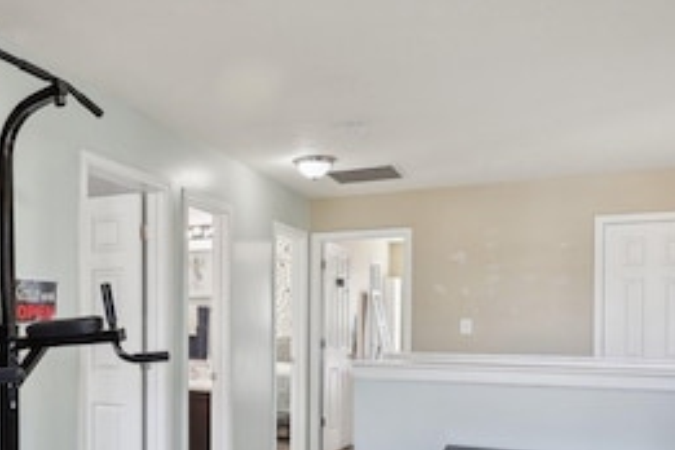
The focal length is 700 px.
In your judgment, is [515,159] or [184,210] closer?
[184,210]

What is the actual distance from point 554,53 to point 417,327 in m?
3.35

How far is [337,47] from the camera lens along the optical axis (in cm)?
295

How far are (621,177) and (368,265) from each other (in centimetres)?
239

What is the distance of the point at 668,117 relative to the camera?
4.39m

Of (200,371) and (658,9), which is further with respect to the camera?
(200,371)

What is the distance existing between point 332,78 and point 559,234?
3254 mm

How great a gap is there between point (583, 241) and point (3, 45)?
4.62m

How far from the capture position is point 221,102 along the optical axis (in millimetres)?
3509

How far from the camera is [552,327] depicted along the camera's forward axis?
5.94m

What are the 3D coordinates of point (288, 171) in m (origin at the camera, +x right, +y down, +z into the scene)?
(-0.40, -0.37, 5.30)

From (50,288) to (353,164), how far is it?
108 inches

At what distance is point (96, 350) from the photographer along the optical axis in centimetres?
380

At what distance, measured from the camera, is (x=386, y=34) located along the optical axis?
2871mm

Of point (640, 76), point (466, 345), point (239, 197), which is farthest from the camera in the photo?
point (466, 345)

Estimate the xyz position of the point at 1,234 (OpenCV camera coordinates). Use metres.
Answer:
(-0.94, 0.02, 1.84)

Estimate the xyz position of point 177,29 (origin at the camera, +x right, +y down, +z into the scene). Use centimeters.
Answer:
(-60, -70, 262)

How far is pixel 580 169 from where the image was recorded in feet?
18.8

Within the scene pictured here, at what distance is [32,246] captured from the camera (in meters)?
2.63

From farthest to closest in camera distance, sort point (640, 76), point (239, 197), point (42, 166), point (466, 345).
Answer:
point (466, 345) > point (239, 197) > point (640, 76) > point (42, 166)

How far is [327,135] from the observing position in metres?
4.31

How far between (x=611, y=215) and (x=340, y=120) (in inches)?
110

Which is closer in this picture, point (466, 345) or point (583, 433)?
point (583, 433)
